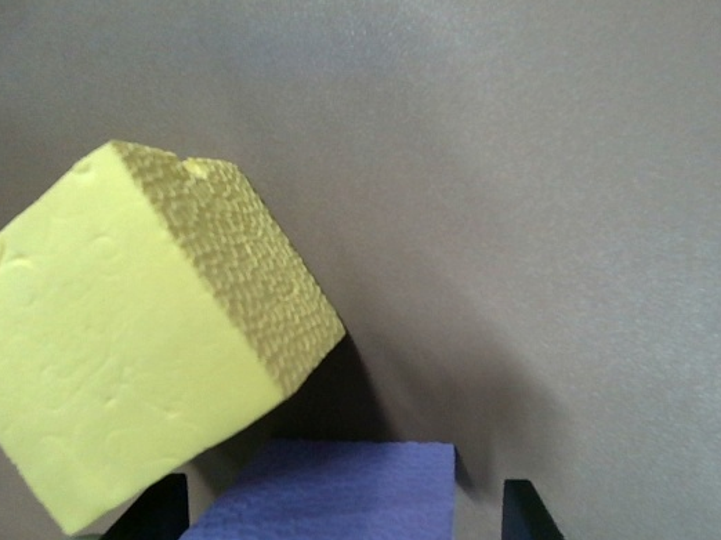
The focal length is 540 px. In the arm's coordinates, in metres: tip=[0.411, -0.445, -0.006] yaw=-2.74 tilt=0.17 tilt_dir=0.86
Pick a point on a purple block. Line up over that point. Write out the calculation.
Purple block: pixel (319, 519)
Spot straight below the gripper: (348, 501)
Offset right in the image: about 0.003 m
Offset up in the image: about 0.019 m, ignoring height (the point only appears below the landing spot because of the viewpoint)
Image right, in the arm's axes = (cos(yaw), sin(yaw)) = (cos(-2.74), sin(-2.74)) = (-0.920, -0.391)
Image up, in the arm's axes = (-sin(yaw), cos(yaw)) = (0.391, -0.920)
Move = offset right * image right + offset up * image up = 0.003 * (-0.920, -0.391) + 0.019 * (0.391, -0.920) = (0.005, -0.019) m
Goal = tip + move = (0.411, -0.445) + (0.005, -0.019) = (0.416, -0.464) m
Length of the move = sqrt(0.005^2 + (-0.019)^2) = 0.01965 m
Already lined up (within 0.02 m)? 0.01965 < 0.02, so yes
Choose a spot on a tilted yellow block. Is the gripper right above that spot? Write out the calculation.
Tilted yellow block: pixel (129, 341)
Spot straight below the gripper: (348, 501)
Offset right in the image: about -0.028 m
Offset up in the image: about 0.065 m
Image right, in the arm's axes = (cos(yaw), sin(yaw)) = (cos(-2.74), sin(-2.74)) = (-0.920, -0.391)
Image up, in the arm's axes = (-sin(yaw), cos(yaw)) = (0.391, -0.920)
Move = offset right * image right + offset up * image up = -0.028 * (-0.920, -0.391) + 0.065 * (0.391, -0.920) = (0.051, -0.049) m
Goal = tip + move = (0.411, -0.445) + (0.051, -0.049) = (0.462, -0.494) m
Length of the move = sqrt(0.051^2 + (-0.049)^2) = 0.071 m
Lined up (within 0.02 m)? 0.071 >= 0.02, so no
